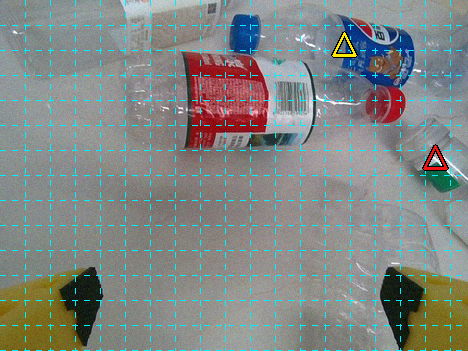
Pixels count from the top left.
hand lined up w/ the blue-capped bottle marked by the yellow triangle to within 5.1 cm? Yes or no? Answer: no
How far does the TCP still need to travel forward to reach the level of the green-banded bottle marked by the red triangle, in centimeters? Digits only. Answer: 16
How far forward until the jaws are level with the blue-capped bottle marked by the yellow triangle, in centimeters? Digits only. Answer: 20
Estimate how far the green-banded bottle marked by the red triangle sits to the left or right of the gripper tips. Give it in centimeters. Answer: right by 17
